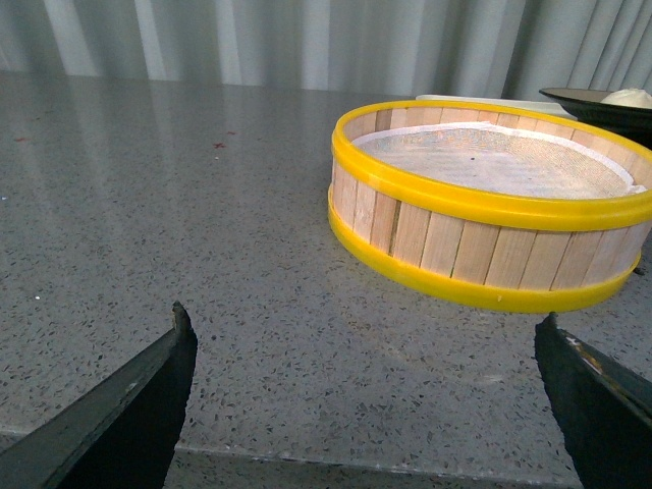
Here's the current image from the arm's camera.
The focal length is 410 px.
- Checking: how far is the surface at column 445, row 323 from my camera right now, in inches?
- ~8.5 in
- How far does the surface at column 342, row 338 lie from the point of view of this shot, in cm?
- ~20.3 cm
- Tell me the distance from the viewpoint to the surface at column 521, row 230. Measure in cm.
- ~20.2 cm
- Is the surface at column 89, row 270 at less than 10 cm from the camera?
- no
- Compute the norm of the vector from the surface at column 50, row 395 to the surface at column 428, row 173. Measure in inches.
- ~11.0 in
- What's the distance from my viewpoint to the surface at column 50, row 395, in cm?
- ~16.7 cm
